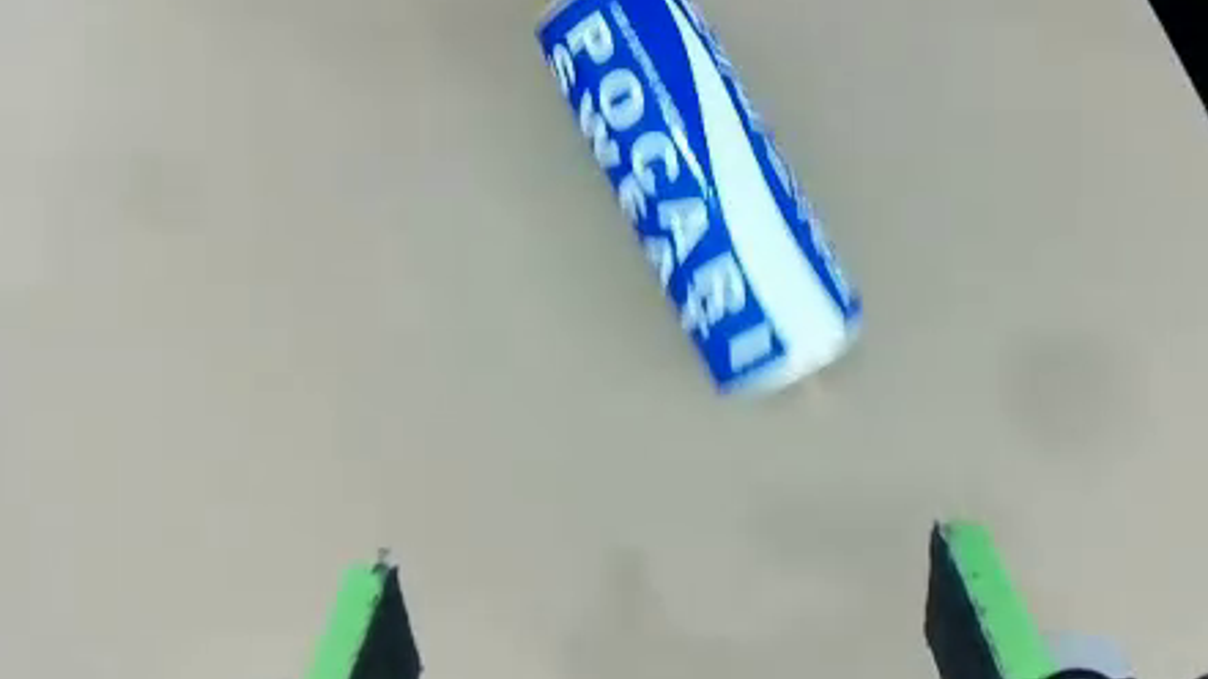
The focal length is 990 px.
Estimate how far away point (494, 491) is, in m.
0.321
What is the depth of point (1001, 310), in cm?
33.4
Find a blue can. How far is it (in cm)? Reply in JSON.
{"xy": [738, 253], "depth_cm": 28.2}
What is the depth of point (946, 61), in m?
0.344
